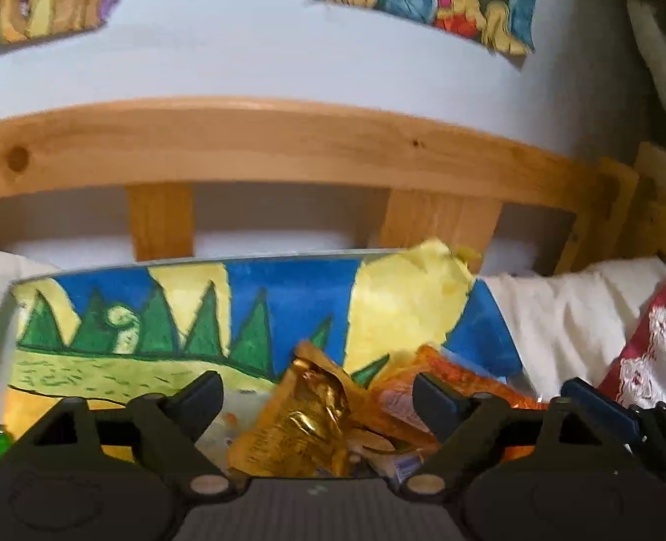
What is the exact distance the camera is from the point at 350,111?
9.08 inches

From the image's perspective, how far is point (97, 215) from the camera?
0.721 ft

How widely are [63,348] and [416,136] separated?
0.950 ft

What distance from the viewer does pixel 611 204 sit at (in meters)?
0.36

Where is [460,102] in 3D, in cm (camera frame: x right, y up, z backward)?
(12.3, 16.2, -31.3)

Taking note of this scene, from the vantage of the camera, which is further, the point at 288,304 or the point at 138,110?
the point at 288,304

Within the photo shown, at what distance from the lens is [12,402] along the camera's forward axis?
0.16 m

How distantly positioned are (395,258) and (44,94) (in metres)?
0.32

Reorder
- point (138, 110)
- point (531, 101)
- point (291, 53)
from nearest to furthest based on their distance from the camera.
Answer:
point (138, 110), point (291, 53), point (531, 101)

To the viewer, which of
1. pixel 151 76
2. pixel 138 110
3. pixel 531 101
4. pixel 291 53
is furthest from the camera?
pixel 531 101

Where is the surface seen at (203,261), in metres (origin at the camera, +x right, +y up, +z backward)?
(-0.088, 0.006, -0.239)

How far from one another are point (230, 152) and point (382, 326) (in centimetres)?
15.7

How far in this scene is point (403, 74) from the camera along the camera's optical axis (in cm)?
28.7

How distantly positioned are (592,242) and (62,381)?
549 mm

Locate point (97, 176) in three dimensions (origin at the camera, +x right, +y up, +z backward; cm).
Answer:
(-15.1, 6.3, -19.7)

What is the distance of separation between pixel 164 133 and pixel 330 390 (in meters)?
0.18

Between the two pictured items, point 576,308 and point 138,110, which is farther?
point 576,308

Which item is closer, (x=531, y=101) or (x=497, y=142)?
(x=497, y=142)

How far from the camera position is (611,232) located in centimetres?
36.5

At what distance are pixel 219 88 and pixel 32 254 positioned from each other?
0.20 m

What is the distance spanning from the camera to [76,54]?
0.647ft

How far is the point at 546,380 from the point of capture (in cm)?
22.6

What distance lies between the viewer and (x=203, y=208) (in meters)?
0.24
